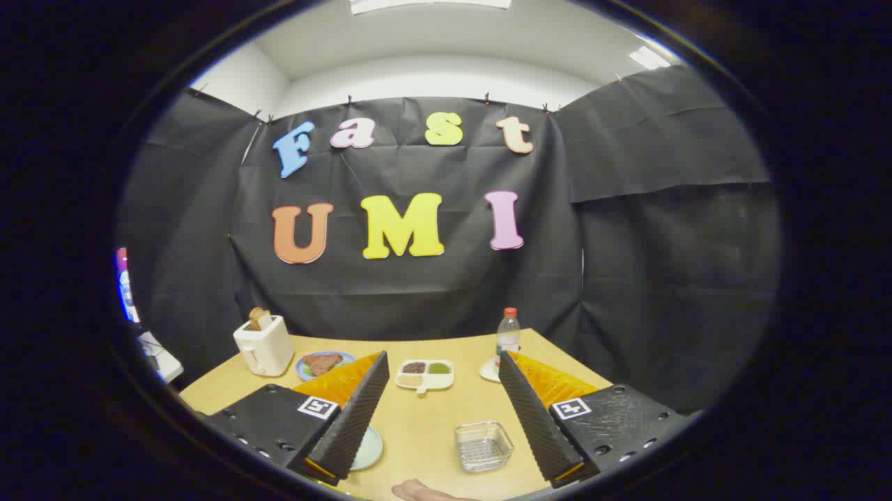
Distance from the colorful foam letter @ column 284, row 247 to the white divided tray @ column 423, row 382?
87.8 cm
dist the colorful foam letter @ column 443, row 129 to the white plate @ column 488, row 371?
120.3 cm
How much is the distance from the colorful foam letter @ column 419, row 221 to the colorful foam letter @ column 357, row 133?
65.2 cm
